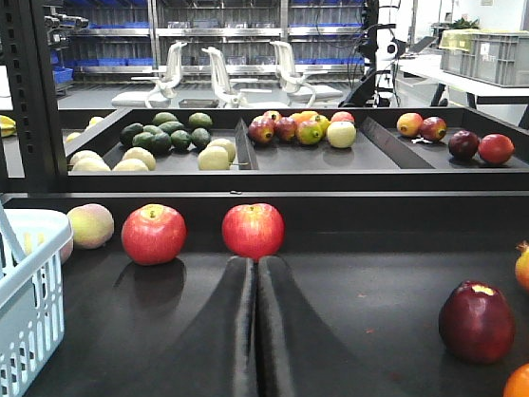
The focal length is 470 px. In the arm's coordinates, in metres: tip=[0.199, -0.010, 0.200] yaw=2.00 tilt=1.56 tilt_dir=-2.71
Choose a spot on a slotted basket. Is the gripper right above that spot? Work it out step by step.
Slotted basket: at (8, 317)
Spot straight below the gripper: below the image
Gap right in the image ≈ -0.219 m
Gap up in the image ≈ 0.253 m
Image right, in the arm's axes = (cos(yaw), sin(yaw)) = (cos(2.00), sin(2.00)) = (-0.416, 0.909)
Image up, in the arm's axes = (-sin(yaw), cos(yaw)) = (-0.909, -0.416)
Move = gap right × image right + gap up × image up = -0.219 × (-0.416, 0.909) + 0.253 × (-0.909, -0.416) = (-0.139, -0.304) m
Target = tip + move = (0.199, -0.010) + (-0.139, -0.304) = (0.060, -0.314) m
Distance to move = √((-0.139)² + (-0.304)²) = 0.334 m
Lined up (within 0.02 m)? 0.334 ≥ 0.02, so no
